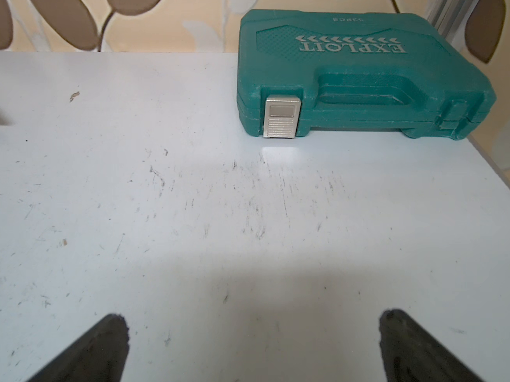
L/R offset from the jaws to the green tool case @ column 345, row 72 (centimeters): 9.5 right
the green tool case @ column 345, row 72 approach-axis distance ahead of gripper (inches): 8.6
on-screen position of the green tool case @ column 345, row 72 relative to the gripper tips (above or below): above
